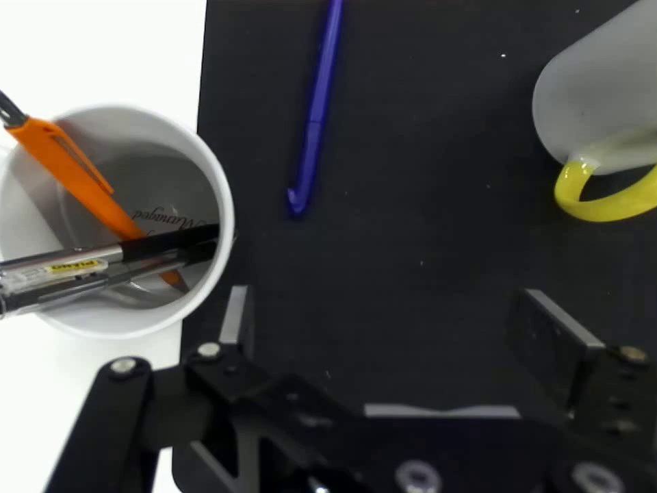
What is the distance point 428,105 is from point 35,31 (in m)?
0.231

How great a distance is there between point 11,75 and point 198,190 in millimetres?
126

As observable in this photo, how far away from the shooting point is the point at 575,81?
0.843ft

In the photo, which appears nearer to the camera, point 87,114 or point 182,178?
point 87,114

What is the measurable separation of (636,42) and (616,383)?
0.175 metres

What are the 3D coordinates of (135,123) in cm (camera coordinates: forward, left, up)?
(17.5, 7.4, 4.8)

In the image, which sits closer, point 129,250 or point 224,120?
point 129,250

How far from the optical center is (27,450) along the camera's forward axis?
249 millimetres

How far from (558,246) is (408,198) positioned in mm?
95

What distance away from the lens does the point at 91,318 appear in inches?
6.70

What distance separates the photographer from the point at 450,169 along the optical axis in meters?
0.285

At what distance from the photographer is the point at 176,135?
0.172 meters

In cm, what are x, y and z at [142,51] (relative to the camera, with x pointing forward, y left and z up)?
(26.1, 10.7, 11.2)

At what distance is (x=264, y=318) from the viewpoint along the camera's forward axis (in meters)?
0.268

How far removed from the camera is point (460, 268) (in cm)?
28.5

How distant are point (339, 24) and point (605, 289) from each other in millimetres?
224

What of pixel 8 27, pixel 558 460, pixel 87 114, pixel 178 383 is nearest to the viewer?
pixel 558 460

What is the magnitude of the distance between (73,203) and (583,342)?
20.3 cm

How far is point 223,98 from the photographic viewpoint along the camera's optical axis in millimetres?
267

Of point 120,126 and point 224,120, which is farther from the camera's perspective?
point 224,120

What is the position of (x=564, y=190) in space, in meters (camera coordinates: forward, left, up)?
(0.273, -0.130, 0.031)

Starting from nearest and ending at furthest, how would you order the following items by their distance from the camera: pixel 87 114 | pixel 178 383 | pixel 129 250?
pixel 178 383 → pixel 87 114 → pixel 129 250

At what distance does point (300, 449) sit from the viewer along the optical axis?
3.12 inches
